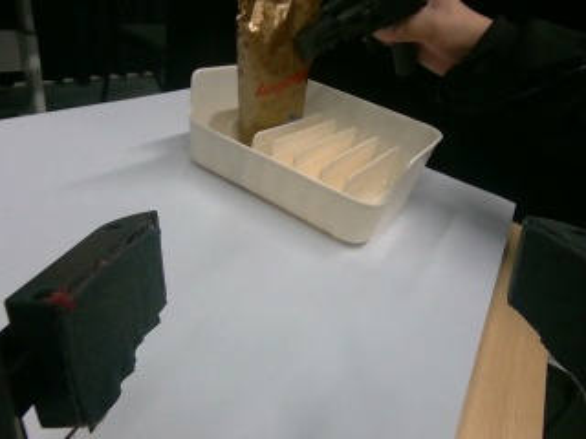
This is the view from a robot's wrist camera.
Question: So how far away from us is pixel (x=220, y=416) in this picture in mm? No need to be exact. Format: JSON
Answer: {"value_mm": 207}

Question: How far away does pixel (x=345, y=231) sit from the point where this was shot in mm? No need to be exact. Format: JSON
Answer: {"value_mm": 349}

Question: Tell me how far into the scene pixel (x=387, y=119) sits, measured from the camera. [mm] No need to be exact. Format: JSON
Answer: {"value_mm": 423}

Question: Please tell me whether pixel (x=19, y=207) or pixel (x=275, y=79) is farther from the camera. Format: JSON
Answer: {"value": "pixel (x=275, y=79)"}

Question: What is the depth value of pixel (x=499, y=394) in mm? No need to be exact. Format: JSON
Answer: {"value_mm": 280}

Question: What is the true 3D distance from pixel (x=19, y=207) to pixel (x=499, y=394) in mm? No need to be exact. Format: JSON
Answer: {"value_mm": 385}

